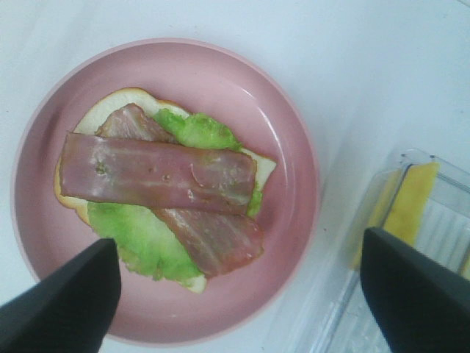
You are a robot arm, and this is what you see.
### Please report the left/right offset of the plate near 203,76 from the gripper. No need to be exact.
2 centimeters to the left.

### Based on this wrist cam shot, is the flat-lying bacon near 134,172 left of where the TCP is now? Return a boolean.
True

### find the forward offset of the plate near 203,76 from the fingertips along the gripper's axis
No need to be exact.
18 centimeters.

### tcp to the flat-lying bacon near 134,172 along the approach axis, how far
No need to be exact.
12 centimeters.

